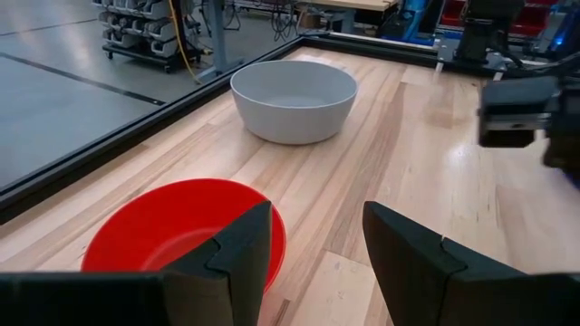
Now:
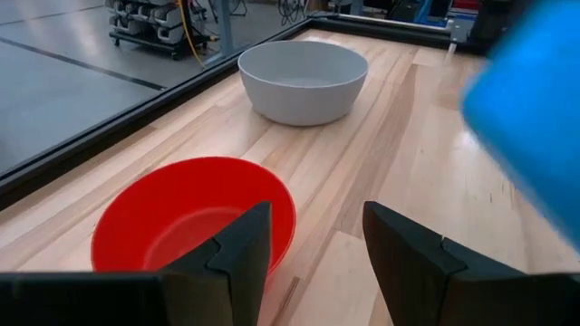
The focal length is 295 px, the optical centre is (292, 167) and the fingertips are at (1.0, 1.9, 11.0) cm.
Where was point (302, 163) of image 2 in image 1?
[293, 182]
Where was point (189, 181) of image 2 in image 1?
[180, 203]
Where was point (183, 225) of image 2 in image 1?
[173, 245]
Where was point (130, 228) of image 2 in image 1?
[121, 249]
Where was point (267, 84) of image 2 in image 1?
[259, 105]
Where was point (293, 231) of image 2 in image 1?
[284, 249]
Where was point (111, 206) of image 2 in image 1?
[103, 228]
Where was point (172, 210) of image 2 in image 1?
[163, 232]
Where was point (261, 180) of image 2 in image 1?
[251, 201]
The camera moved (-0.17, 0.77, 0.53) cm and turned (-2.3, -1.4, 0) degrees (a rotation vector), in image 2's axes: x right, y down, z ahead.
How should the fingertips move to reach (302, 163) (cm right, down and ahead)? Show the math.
Same point in image 1: (293, 182)
Lens distortion: small
With the camera's turn undone = (293, 182) rotated by (2.3, 1.4, 0) degrees = (300, 170)
Parallax in y = 170 − 163 = 7 px, too small to triangulate
Depth ≈ 31.1 cm
Right of the camera = (x − centre x) × depth ÷ focal length = (302 − 292) × 31.1 ÷ 295 = 1.1 cm
Down from the camera = (y − centre y) × depth ÷ focal length = (163 − 167) × 31.1 ÷ 295 = -0.4 cm
From the fingertips = (right, down, depth) − fingertips = (1.1, -0.4, 31.1) − (1.0, 1.9, 11.0) = (0.1, -2.3, 20.1) cm
Would closing now pinch that exact spot? no
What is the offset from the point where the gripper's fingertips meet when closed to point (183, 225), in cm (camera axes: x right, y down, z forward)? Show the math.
Same point in image 1: (173, 245)
Lens distortion: small
With the camera's turn undone = (173, 245) rotated by (2.3, 1.4, 0) degrees = (182, 232)
Parallax in y = 232 − 225 = 7 px, too small to triangulate
Depth ≈ 22.8 cm
Right of the camera = (x − centre x) × depth ÷ focal length = (183 − 292) × 22.8 ÷ 295 = -8.4 cm
Down from the camera = (y − centre y) × depth ÷ focal length = (225 − 167) × 22.8 ÷ 295 = 4.5 cm
From the fingertips = (right, down, depth) − fingertips = (-8.4, 4.5, 22.8) − (1.0, 1.9, 11.0) = (-9.4, 2.6, 11.8) cm
Would closing now pinch that exact spot? no
